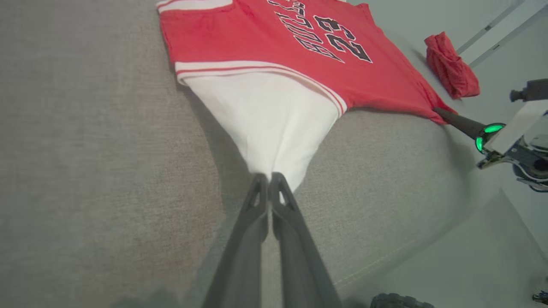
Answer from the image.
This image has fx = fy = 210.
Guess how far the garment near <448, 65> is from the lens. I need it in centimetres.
42.3 centimetres.

